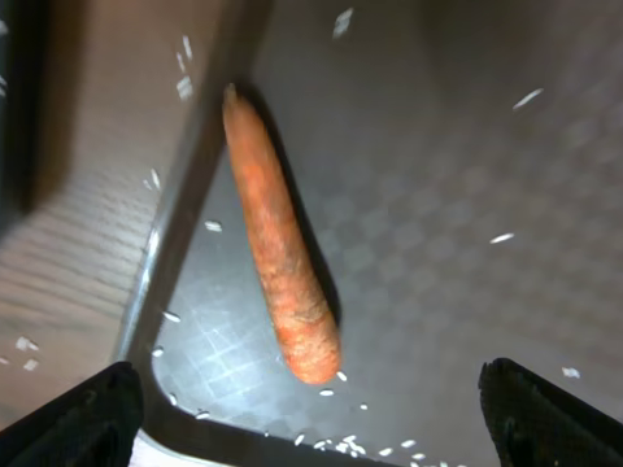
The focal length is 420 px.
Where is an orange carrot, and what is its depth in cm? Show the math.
Location: (295, 297)
Edges: (226, 91), (323, 382)
Span in pixels = √((323 - 226)² + (382 - 91)²) = 307 px
Real span ≈ 12.9 cm
Distance from the camera = focal length · real span / span in pixels = 420 · 12.9 / 307 = 17.6 cm
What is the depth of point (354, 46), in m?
0.168
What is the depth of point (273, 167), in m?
0.166
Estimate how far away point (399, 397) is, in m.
0.227
